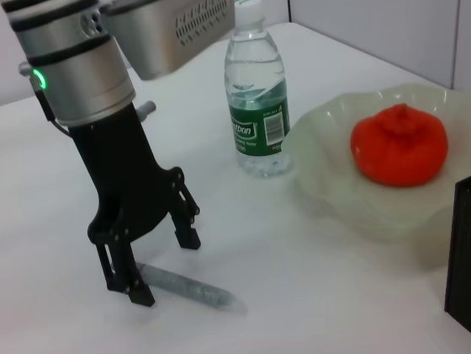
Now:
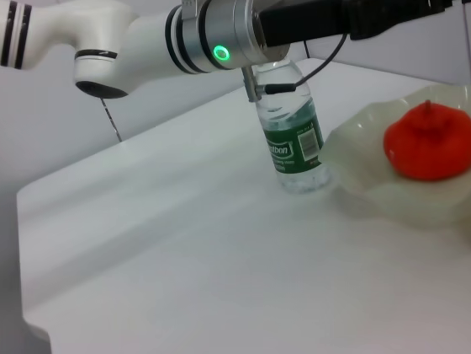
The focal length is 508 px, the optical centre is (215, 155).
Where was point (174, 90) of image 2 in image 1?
hidden
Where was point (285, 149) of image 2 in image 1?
[248, 130]
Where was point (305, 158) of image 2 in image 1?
[268, 143]
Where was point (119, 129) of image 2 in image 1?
hidden
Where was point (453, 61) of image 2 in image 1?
[437, 57]
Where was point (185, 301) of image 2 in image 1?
hidden
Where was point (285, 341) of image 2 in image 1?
[215, 344]
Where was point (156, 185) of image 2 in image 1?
hidden
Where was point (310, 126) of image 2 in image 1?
[278, 109]
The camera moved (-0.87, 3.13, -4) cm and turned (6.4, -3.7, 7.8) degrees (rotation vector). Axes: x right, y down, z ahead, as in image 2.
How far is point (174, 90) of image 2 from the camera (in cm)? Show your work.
Match in image 1: hidden, so can't triangulate
Estimated depth ≈ 94.2 cm
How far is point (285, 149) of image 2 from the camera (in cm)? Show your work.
Match in image 1: (248, 130)
Lens distortion: small
Without the rotation = (248, 130) rotated by (-6.4, 3.7, -7.8) degrees = (281, 180)
Parallax in y = 180 − 149 = 31 px
Pixels from centre = 180 − 155 = 25 px
Depth = (focal length × move down − pixels from centre × move ahead) / parallax = (508 × 3.13 − 25 × (-4)) / 31 = (1590.04 − (-100)) / 31 = 1690.04 / 31 = 54.5 cm
